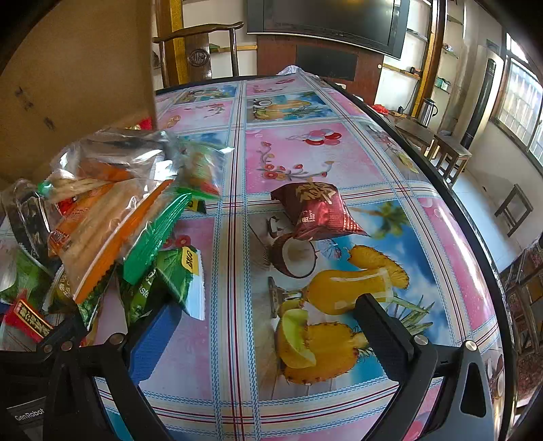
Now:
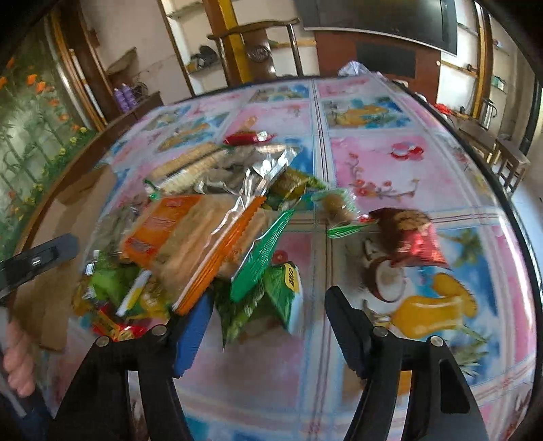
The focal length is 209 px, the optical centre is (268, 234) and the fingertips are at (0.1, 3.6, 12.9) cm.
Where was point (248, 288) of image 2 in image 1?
[142, 269]
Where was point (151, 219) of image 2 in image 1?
[73, 211]
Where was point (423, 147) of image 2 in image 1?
[341, 132]
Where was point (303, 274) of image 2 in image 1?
[206, 257]
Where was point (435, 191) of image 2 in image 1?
[351, 170]
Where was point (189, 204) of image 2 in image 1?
[102, 192]
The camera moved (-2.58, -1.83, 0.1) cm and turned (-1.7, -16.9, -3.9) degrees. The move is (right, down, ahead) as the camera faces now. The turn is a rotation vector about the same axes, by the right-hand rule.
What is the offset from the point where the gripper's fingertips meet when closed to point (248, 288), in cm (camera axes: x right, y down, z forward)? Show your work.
In image 1: (142, 269)
Lens distortion: large, but it has little effect on this depth
Corrected for the turn = (142, 269) rotated by (1.7, 16.9, 3.9) degrees = (214, 253)
Parallax in y = 253 - 288 = -35 px
Pixels from centre = 253 - 234 = 19 px
Depth = (focal length · move down - pixels from centre · move ahead) / parallax = (209 · (-1.83) - 19 · 0.1) / (-35) = (-382.47 - 1.9) / (-35) = -384.37 / (-35) = 11.0 cm
Right of the camera ≈ -1.1 cm
Down from the camera ≈ 3.0 cm
Offset = (right, down, depth) - fingertips = (-1.1, 3.0, 11.0) - (0.1, 3.6, 12.9) = (-1.2, -0.6, -1.9) cm
Would closing now pinch that exact spot? maybe
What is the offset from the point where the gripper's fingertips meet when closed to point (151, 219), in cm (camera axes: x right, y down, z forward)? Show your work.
In image 1: (73, 211)
Lens distortion: too large to triangulate
Depth by eye ≈ 14.1 cm
Right of the camera ≈ -8.8 cm
Down from the camera ≈ -1.1 cm
Offset = (right, down, depth) - fingertips = (-8.8, -1.1, 14.1) - (0.1, 3.6, 12.9) = (-8.9, -4.7, 1.2) cm
Would closing now pinch that exact spot? no
